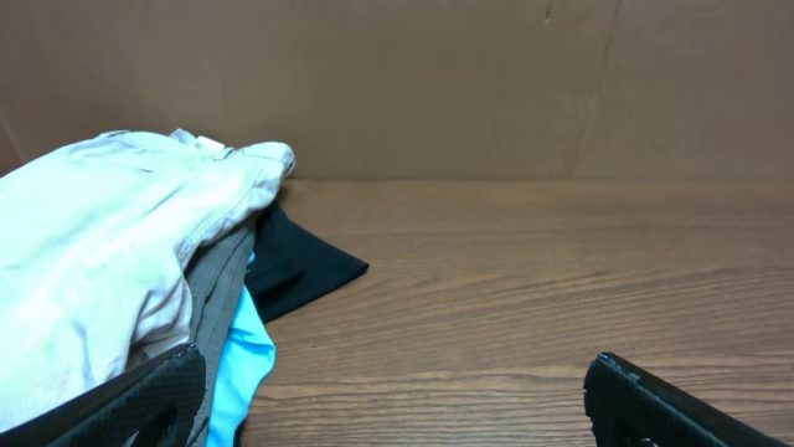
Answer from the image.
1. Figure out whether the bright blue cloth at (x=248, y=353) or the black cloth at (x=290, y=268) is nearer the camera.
bright blue cloth
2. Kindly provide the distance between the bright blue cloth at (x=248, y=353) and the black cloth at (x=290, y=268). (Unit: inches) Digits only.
4.2
